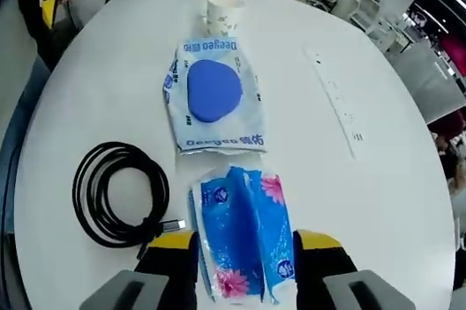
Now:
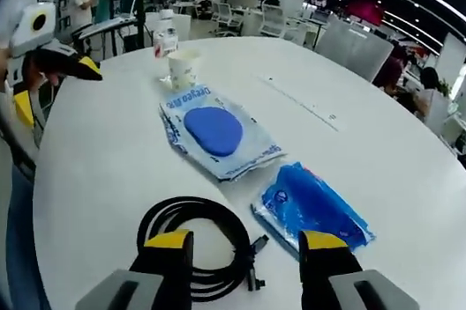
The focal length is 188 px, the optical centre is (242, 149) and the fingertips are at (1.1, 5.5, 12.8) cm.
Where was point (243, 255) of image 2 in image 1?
[148, 226]
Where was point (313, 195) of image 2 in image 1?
[246, 215]
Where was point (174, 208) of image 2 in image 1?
[121, 151]
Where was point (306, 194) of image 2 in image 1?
[242, 209]
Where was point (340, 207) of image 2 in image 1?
[261, 247]
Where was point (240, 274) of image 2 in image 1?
[136, 239]
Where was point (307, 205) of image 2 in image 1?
[237, 221]
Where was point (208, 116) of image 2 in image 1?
[215, 73]
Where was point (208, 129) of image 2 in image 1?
[204, 87]
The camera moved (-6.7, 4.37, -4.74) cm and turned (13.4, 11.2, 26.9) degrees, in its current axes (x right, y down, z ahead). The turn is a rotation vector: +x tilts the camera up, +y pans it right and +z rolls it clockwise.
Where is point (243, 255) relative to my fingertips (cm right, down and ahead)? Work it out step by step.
In image 1: (148, 226)
Lens distortion: too large to triangulate
Depth by eye ~ 16.2 cm
Right of the camera ~ 0.0 cm
Down from the camera ~ 10.3 cm
Offset = (right, down, depth) - fingertips = (0.0, 10.3, 16.2) - (1.1, 5.5, 12.8) = (-1.1, 4.8, 3.4) cm
Between the fingers? no
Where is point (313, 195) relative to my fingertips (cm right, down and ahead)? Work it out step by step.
In image 1: (246, 215)
Lens distortion: small
Corrected for the turn = (246, 215) rotated by (-13.4, -11.2, -26.9) degrees = (253, 267)
Disparity in y = 267 - 195 = 72 px
Pixels from centre = 267 - 149 = 118 px
Depth = (focal length * move down - pixels from centre * move ahead) / disparity = (188 * 4.37 - 118 * (-4.74)) / 72 = (821.56 - (-559.32)) / 72 = 1380.88 / 72 = 19.2 cm
Right of the camera ~ 7.8 cm
Down from the camera ~ 5.1 cm
Offset = (right, down, depth) - fingertips = (7.8, 5.1, 19.2) - (1.1, 5.5, 12.8) = (6.7, -0.4, 6.4) cm
Between the fingers? no
